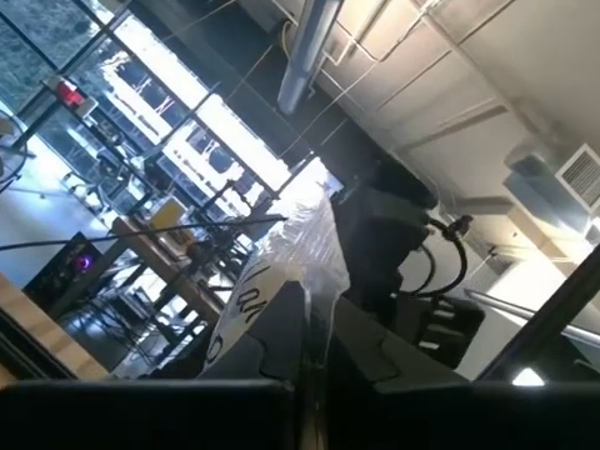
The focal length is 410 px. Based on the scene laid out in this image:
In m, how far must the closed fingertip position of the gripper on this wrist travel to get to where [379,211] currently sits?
0.19

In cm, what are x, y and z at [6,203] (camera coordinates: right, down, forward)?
(-231.3, -17.4, 301.5)

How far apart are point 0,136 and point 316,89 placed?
10.383 ft

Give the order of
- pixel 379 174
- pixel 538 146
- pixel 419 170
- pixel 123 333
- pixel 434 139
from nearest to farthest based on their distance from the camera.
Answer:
pixel 379 174, pixel 123 333, pixel 538 146, pixel 434 139, pixel 419 170

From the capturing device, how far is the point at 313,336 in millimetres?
87

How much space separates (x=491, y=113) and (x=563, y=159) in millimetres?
694

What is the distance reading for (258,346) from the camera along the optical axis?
0.07 metres

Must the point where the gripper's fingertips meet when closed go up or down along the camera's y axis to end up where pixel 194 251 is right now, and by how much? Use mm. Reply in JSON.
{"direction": "down", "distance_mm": 107}

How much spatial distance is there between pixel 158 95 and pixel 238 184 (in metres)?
1.27

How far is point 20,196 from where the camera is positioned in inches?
130.69

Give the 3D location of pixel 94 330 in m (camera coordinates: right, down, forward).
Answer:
(-1.242, 0.638, 2.345)

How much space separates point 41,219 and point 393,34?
11.051ft

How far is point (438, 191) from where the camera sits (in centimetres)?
480.7

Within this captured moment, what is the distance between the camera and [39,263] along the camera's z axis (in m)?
2.64

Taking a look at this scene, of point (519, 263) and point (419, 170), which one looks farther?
point (419, 170)

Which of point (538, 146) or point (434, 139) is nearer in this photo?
point (538, 146)

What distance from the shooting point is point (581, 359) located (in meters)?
4.79

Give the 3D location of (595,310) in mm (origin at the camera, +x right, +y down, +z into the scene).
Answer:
(2533, 737, 3628)

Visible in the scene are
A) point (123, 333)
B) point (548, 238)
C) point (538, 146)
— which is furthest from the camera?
point (548, 238)

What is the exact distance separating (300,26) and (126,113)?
2.31 meters

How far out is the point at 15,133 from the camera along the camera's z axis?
287.4cm

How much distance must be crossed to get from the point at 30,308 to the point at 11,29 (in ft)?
15.01

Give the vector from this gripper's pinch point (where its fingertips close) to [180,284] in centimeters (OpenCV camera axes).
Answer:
(-54.1, 24.7, 167.6)

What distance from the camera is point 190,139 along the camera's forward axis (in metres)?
4.26

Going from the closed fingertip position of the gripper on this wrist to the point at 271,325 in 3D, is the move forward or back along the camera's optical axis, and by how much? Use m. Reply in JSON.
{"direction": "back", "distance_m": 0.033}

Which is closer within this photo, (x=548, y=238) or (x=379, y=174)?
(x=379, y=174)

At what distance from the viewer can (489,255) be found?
15.550ft
